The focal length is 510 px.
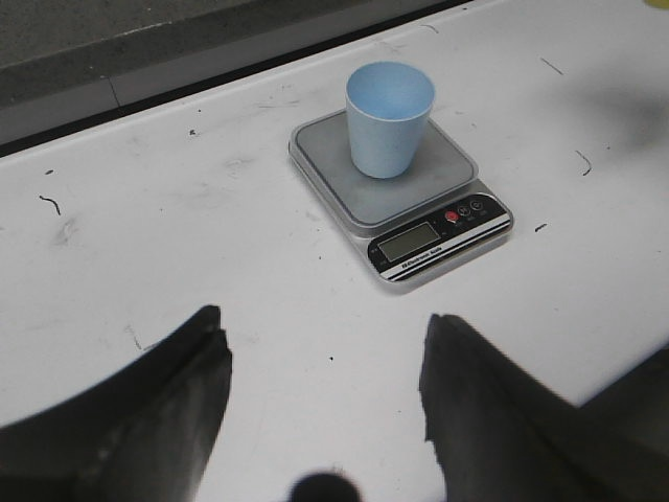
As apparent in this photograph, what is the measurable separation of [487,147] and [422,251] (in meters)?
0.178

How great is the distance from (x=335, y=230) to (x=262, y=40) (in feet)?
0.879

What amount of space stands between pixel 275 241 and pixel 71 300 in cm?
17.9

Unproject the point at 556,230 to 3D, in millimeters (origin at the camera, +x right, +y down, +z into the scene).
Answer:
(212, 3, 493)

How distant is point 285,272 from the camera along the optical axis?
45.9cm

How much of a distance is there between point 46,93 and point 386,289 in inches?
15.16

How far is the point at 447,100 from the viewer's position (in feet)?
1.988

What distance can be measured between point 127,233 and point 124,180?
0.069 metres

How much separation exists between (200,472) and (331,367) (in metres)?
0.314

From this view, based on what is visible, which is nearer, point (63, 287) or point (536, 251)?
point (63, 287)

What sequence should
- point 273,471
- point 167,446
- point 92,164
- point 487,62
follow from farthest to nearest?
point 487,62, point 92,164, point 273,471, point 167,446

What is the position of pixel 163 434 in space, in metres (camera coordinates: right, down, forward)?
(-0.027, 0.033, 0.081)

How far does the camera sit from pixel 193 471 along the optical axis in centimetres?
9.6

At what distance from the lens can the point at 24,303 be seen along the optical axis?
435 millimetres

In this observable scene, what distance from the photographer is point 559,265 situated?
0.469 meters

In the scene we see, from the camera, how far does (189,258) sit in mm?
465

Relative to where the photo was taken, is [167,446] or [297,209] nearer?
[167,446]

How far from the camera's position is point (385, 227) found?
1.494ft

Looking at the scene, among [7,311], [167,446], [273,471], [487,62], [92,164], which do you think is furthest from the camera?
[487,62]

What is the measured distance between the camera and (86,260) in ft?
1.515

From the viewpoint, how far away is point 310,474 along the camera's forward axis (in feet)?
1.180

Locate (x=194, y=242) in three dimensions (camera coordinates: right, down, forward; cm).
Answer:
(-13.0, 1.3, 47.6)

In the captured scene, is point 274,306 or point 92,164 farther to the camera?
point 92,164
